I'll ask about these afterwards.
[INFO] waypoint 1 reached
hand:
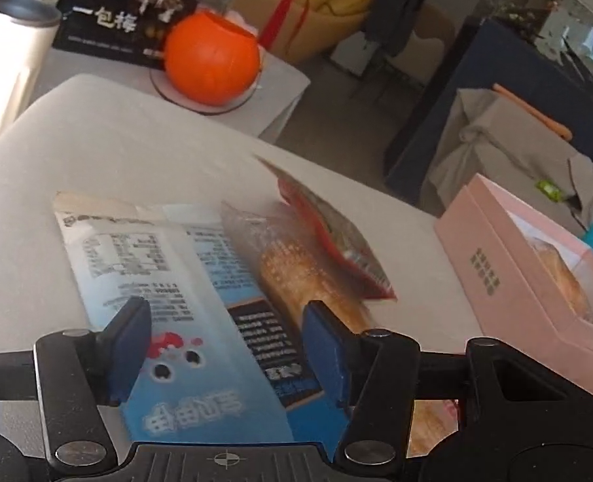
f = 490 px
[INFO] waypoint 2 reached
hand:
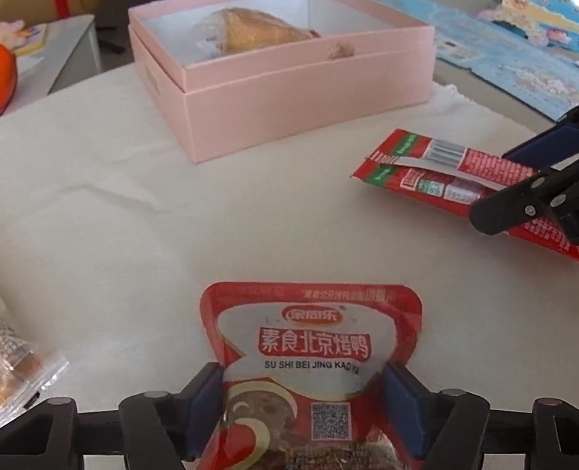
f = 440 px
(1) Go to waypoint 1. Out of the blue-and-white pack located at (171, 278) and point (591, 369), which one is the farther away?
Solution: Point (591, 369) lies farther out.
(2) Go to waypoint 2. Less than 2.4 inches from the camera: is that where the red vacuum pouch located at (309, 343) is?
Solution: no
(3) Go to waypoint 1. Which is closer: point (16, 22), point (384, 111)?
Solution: The nearer one is point (16, 22).
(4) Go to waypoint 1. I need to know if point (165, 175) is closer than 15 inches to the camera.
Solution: yes
